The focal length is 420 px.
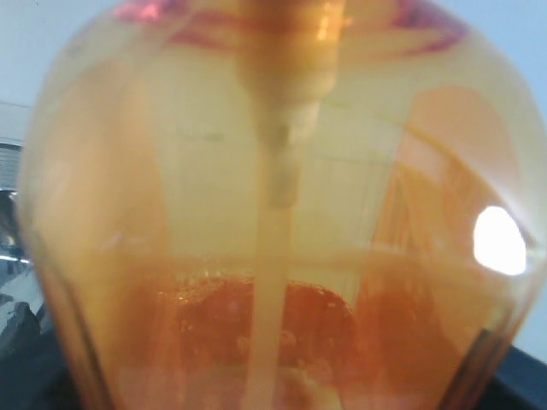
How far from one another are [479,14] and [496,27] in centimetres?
1.9

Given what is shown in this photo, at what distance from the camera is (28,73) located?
17.58 inches

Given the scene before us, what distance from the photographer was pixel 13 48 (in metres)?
0.431

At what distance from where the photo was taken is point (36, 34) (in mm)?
420

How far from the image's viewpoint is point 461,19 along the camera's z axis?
0.366 metres

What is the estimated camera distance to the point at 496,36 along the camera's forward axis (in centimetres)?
37.1

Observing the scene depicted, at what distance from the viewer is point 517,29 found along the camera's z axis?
36.6 cm

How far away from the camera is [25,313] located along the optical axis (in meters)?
0.203

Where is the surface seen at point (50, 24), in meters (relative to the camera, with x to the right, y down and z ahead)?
(-0.214, -0.158, 0.412)

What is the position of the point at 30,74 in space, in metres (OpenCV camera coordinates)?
(-0.254, -0.118, 0.447)

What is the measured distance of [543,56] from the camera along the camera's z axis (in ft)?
1.232

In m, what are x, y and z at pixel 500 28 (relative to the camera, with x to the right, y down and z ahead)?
(0.197, -0.137, 0.367)

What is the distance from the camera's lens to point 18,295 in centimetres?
21.5
